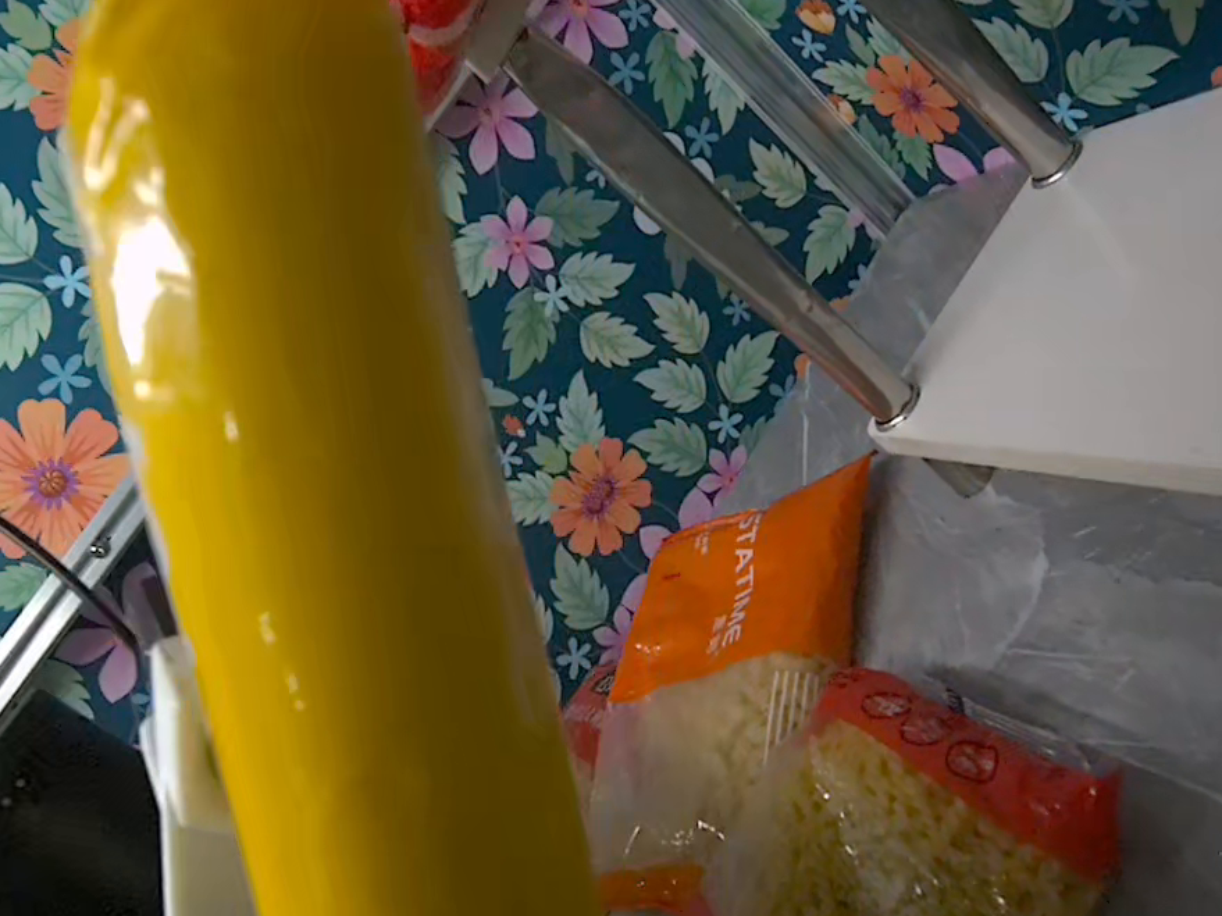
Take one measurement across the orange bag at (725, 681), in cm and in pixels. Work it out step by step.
True size ≈ 25.2 cm
Opposite edges: (643, 908), (794, 492)
Apparent size = sqrt((794 - 643)^2 + (908 - 492)^2) = 443 px
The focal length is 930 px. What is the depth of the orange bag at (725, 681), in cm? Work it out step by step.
Depth = focal length * true size / apparent size = 930 * 25.2 / 443 = 52.9 cm
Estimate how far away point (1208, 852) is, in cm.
31.4
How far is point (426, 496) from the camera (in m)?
0.07
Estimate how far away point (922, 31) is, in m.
0.49
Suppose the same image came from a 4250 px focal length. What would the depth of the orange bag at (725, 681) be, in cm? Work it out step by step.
Depth = focal length * true size / apparent size = 4250 * 25.2 / 443 = 241.8 cm
